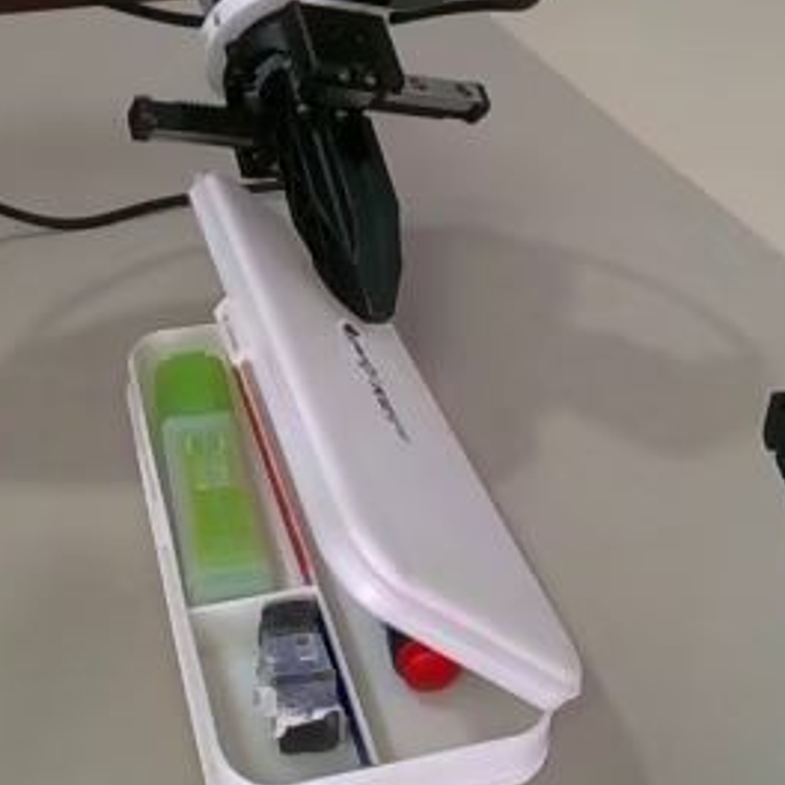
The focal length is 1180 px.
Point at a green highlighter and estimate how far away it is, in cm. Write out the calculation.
Location: (212, 477)
Edges: (168, 483), (247, 469)
Apparent size = √((247 − 168)² + (483 − 469)²) = 80 px
True size ≈ 2.4 cm
Depth = focal length × true size ÷ apparent size = 1180 × 2.4 ÷ 80 = 35.4 cm
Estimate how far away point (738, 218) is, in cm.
54.1
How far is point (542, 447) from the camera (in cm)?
39.5
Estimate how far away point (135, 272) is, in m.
0.49
